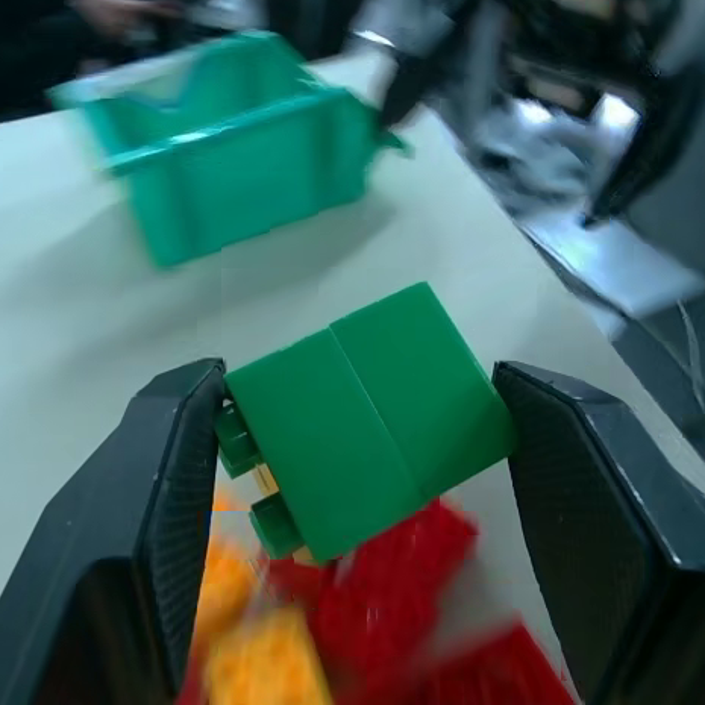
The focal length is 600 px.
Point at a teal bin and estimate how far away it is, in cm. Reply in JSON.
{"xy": [229, 144], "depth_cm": 32.0}
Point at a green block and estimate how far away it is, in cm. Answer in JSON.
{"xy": [366, 417], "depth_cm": 9.6}
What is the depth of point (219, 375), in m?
0.10
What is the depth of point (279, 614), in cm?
19.0
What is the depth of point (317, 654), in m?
0.18
